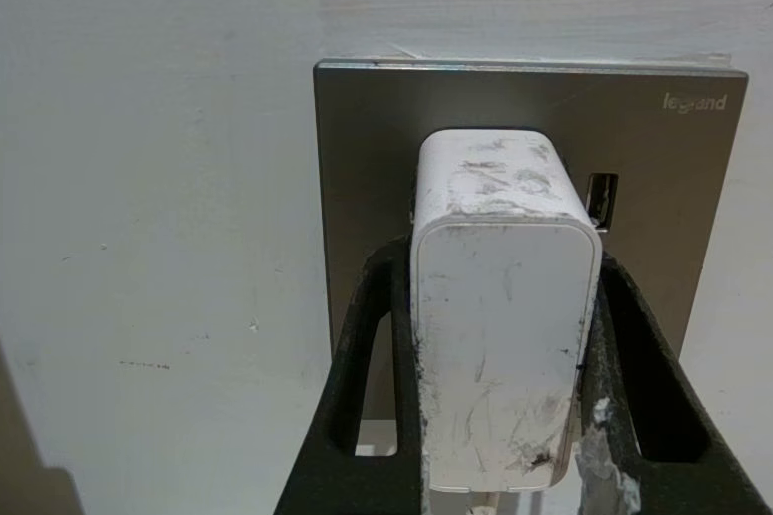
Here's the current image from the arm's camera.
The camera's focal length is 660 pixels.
Taking the white adapter as the fixed target, in which direction, right or left, must the grey wall socket travel within the frame?
Answer:
left
Hey, can you tell me if the white adapter is narrower than 7 centimetres?
Answer:
yep
In the image, to move the white adapter to the grey wall socket, is the direction down or up?
Answer:
up
